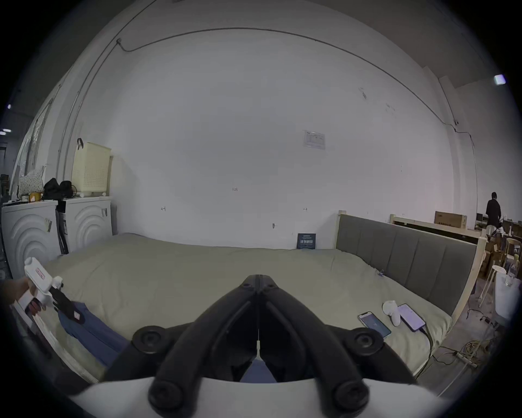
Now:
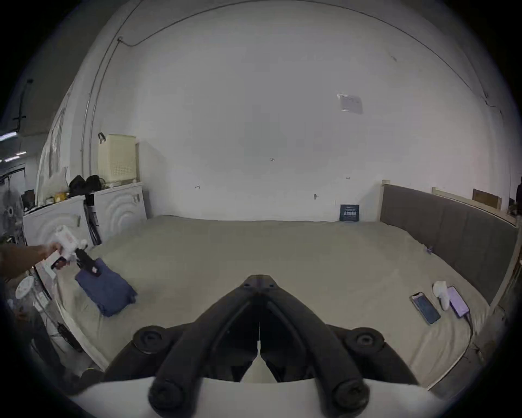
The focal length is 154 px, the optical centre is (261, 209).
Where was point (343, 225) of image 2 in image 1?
[300, 252]
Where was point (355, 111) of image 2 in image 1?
[317, 147]
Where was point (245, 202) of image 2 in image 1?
[207, 227]
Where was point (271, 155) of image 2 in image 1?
[234, 185]
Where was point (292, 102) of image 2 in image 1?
[259, 136]
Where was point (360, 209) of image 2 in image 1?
[316, 237]
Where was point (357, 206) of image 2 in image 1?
[314, 234]
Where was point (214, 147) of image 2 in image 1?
[182, 172]
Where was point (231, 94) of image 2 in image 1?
[204, 122]
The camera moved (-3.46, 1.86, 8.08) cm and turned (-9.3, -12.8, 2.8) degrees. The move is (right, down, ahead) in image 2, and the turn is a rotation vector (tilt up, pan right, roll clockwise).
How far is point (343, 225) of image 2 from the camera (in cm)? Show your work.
Same point in image 1: (300, 252)
Lens distortion: too large to triangulate
Depth ≈ 102.2 cm
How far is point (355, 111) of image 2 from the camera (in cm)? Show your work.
Same point in image 1: (317, 147)
Lens distortion: too large to triangulate
Depth ≈ 94.9 cm
